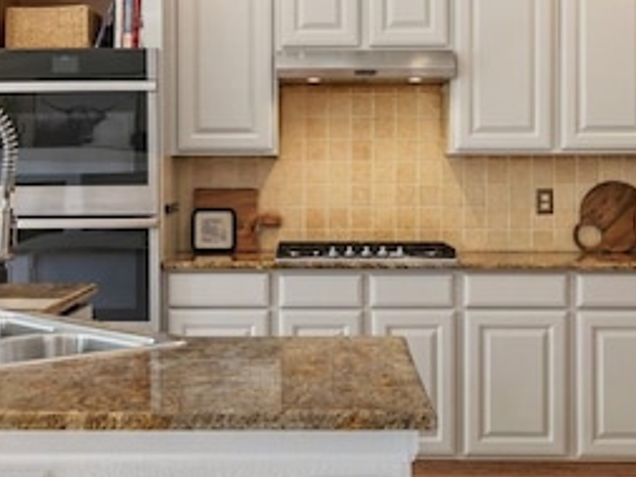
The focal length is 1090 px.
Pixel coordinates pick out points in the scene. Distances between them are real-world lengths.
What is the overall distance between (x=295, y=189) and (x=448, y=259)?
84cm

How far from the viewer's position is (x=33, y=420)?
1.70m

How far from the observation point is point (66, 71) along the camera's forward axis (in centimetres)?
421

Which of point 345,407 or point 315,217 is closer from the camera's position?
point 345,407

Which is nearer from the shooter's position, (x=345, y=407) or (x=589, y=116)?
(x=345, y=407)

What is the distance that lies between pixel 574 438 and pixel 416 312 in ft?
2.64

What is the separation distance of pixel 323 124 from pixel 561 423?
1.63 meters

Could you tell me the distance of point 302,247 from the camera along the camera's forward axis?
182 inches

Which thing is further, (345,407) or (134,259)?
(134,259)

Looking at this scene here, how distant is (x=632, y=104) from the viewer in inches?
179

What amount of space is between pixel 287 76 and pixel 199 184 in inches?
27.9

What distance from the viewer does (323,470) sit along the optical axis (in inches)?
71.4

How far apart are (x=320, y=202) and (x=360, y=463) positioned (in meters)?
3.15

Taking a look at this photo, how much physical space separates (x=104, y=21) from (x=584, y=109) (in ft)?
6.62

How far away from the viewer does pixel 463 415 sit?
4422 millimetres

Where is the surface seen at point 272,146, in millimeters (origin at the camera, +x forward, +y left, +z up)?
(4540, 191, 385)

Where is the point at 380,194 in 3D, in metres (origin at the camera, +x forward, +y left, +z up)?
(4.91, -0.28, 0.20)

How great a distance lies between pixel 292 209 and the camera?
4906 millimetres

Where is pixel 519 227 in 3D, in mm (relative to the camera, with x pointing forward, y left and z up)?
(4915, -894, 54)

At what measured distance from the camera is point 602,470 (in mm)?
4501

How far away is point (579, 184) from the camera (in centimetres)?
490
